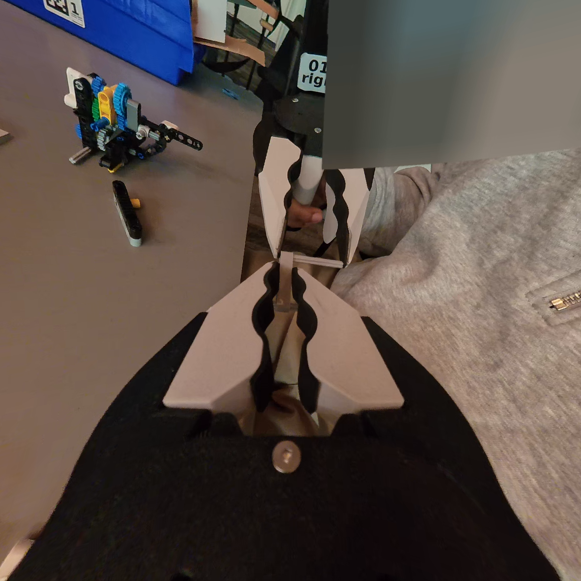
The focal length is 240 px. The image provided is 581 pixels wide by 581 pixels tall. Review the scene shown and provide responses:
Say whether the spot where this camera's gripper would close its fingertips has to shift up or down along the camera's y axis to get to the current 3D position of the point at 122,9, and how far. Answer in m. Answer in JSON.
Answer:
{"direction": "up", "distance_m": 0.333}

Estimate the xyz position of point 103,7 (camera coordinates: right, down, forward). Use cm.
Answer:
(-22.9, -34.8, 29.9)

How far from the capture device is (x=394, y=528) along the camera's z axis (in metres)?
0.041

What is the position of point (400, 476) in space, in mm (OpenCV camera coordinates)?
(21, 36, 47)

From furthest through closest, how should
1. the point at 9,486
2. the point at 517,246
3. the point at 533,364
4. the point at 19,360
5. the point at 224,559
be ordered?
the point at 517,246
the point at 533,364
the point at 19,360
the point at 9,486
the point at 224,559

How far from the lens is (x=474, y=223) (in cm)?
19.7

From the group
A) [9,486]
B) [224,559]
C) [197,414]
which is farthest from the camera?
[9,486]

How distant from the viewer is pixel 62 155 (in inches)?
7.84

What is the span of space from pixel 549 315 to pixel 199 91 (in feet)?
1.713

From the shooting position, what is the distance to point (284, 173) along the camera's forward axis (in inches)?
6.83

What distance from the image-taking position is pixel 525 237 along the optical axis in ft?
0.542

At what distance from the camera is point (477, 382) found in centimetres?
15.2

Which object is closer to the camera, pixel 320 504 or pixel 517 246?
pixel 320 504

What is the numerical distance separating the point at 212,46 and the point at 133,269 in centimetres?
40.6

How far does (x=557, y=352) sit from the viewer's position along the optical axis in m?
0.134

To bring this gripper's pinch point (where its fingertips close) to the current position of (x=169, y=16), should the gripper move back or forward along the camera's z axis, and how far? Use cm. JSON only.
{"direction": "forward", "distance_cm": 15.4}

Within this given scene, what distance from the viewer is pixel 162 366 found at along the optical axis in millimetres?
74

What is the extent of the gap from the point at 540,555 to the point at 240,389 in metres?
0.065

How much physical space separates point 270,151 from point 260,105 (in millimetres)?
421

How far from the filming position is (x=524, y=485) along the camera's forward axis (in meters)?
0.117

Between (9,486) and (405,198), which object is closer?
(9,486)

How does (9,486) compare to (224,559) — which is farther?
(9,486)

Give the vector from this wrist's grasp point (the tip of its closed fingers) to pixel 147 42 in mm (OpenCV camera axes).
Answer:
(-192, -318, 174)

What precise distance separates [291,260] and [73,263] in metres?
0.138

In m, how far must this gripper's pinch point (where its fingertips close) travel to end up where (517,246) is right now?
0.158

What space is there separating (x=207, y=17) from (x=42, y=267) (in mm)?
431

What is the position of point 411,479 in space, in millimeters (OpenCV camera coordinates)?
(23, 36, 47)
